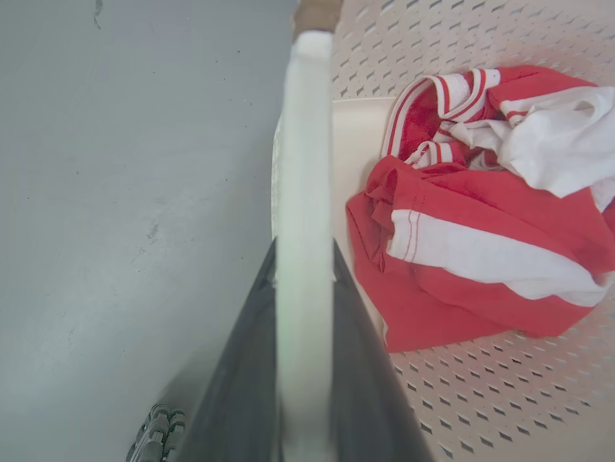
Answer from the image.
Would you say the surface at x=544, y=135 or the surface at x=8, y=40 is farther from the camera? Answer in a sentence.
That would be the surface at x=8, y=40.
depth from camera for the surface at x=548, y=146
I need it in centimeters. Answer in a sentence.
That's 19 cm.
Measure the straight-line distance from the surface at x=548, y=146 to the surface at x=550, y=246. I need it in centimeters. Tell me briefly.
Close to 6 cm.
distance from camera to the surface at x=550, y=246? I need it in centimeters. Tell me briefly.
19 cm, roughly.
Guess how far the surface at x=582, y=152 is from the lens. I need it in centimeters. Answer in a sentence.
It's 18 cm away.
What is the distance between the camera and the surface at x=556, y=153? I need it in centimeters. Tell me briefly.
Around 19 cm.
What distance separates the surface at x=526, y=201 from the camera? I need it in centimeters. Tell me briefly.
Depth: 19 cm.
